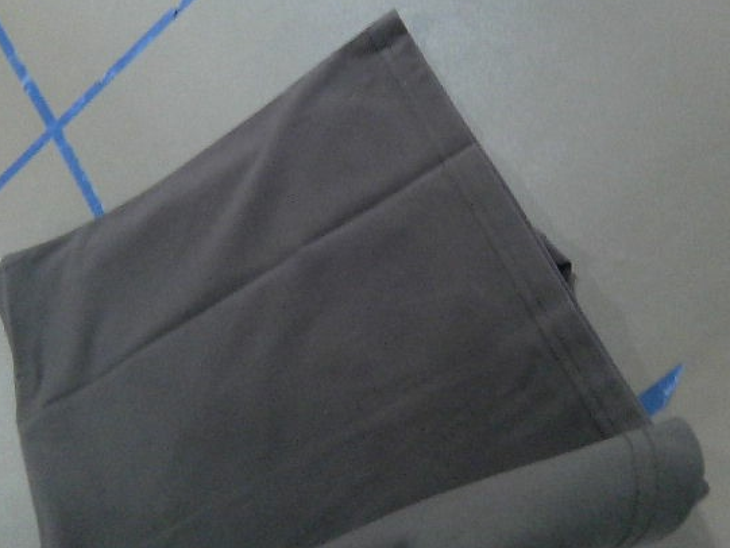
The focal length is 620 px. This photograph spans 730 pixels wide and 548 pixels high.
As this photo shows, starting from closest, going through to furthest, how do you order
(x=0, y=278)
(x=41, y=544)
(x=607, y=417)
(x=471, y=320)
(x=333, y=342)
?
(x=607, y=417), (x=471, y=320), (x=333, y=342), (x=41, y=544), (x=0, y=278)

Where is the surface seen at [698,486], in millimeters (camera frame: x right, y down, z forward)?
(141, 90, 264)

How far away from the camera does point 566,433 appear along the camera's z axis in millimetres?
299

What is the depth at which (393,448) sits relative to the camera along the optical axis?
328 millimetres

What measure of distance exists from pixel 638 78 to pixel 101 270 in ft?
1.15

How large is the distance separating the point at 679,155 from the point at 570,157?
0.05 m

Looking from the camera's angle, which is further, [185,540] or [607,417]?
[185,540]

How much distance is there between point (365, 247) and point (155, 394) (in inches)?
6.25

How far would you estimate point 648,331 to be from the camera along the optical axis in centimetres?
29.9

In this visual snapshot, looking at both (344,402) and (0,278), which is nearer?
(344,402)

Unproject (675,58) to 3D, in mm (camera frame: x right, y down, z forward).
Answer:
(162, -113, 324)

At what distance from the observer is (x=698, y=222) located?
303 mm

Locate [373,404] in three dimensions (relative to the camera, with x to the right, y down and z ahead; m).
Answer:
(0.004, 0.070, 0.337)

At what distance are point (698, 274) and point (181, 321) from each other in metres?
0.29

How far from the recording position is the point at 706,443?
281 millimetres

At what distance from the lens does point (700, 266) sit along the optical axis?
0.30 metres

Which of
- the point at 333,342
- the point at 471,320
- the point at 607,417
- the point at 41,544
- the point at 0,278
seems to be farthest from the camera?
the point at 0,278

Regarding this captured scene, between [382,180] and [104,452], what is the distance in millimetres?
240

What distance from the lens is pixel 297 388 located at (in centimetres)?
35.4

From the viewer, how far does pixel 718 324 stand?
29.0cm

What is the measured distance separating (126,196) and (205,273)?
0.304 ft

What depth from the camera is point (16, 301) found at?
0.44 meters

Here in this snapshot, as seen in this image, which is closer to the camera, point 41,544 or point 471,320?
point 471,320
